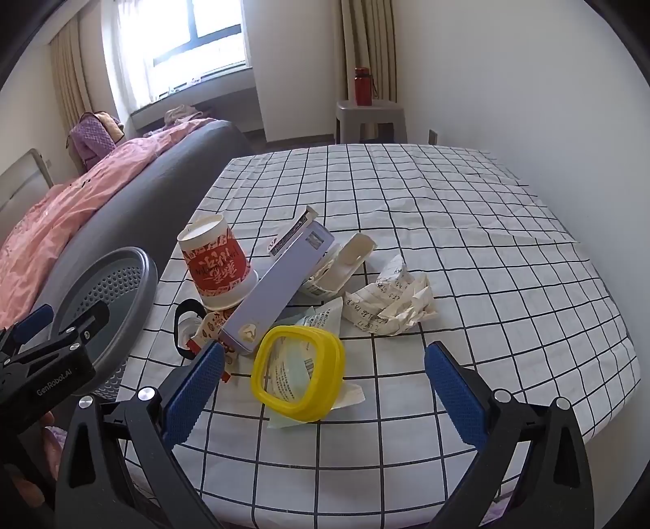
How far away does point (126, 244) sit from the point where this was shot? Report lengths in millimeters.
=> The depth is 438mm.
Tell me the distance between point (427, 458) and point (126, 244). Report lengths in millimeters.
=> They're about 645mm apart.
Which object lies further away from the lens, point (138, 171) or point (427, 458)?
=> Point (138, 171) is more distant.
Hey, which is nearer the camera, point (180, 257) or point (381, 384)?
=> It's point (381, 384).
how far away is point (281, 88) from the camera in this shot
Report lengths in millimeters.
=> Approximately 1526mm.
Find the real distance, not the image one, between point (206, 321) and point (381, 384). Report lengths in millimeters.
=> About 164mm.
Find the distance between point (206, 321) and the camera. Report lengths in millimeters.
=> Close to 211mm.
